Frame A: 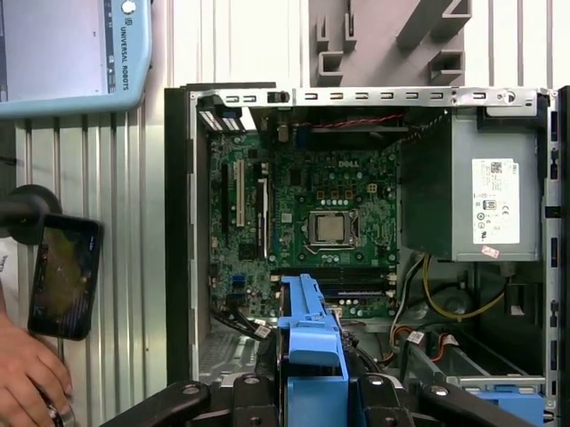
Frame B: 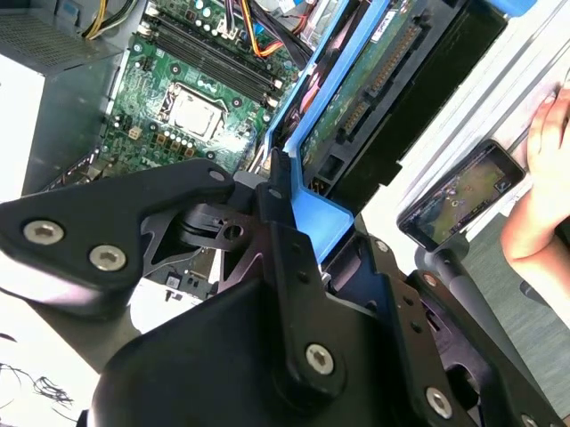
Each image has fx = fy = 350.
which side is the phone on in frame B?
right
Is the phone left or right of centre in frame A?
left
